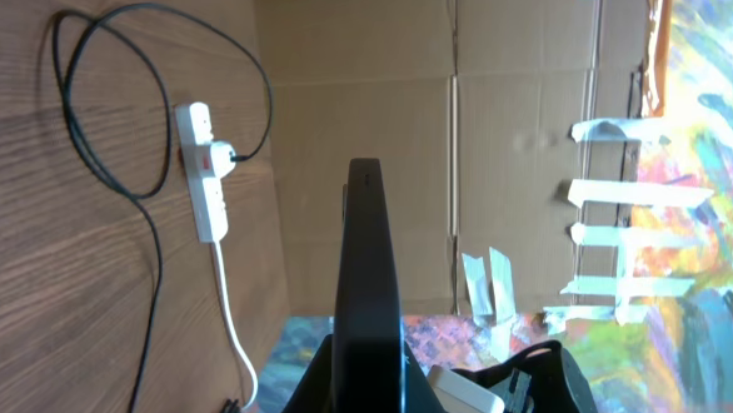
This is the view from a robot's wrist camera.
Tell me the distance between pixel [179, 199] and pixel [677, 50]. Give it in centimetres.
=> About 104.5 centimeters.
Tell me the distance between pixel [354, 112] and pixel [322, 143]. Give it in centimetres.
=> About 10.9 centimeters.
Tell me the distance between pixel [602, 393] and pixel [464, 381]. Give it in centimetres.
=> About 115.4 centimeters.
